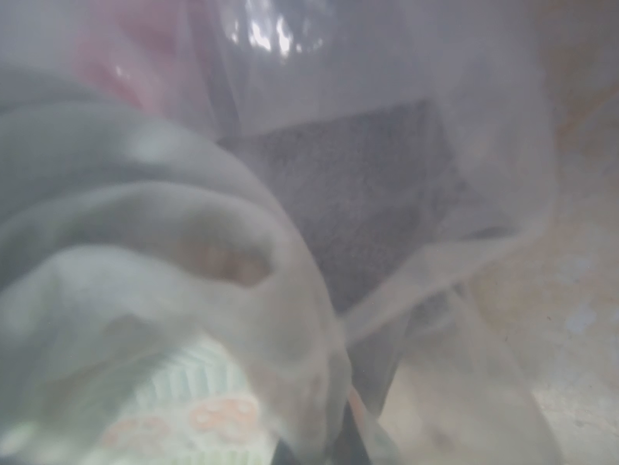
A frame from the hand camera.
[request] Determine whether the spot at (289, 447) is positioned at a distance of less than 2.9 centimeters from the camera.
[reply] No
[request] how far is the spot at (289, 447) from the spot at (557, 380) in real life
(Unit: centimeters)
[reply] 13.8 centimeters
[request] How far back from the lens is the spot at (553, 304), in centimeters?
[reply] 11.4 centimeters
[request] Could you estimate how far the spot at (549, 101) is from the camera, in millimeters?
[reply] 104 millimeters
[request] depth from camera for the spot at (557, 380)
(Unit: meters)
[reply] 0.117 meters
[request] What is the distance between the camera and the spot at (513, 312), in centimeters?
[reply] 12.6 centimeters
